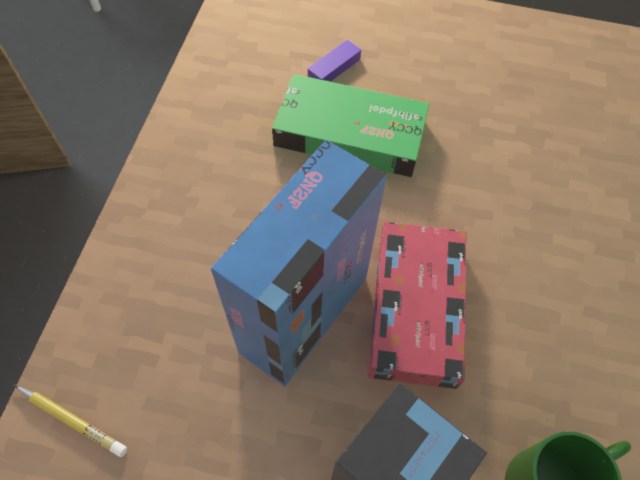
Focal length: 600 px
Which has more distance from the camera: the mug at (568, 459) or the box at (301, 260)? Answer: the mug
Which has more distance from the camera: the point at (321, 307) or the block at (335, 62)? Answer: the block at (335, 62)
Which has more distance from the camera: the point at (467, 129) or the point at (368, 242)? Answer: the point at (467, 129)
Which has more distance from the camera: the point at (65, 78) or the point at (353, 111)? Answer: the point at (65, 78)
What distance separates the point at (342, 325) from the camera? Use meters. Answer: about 0.66 meters
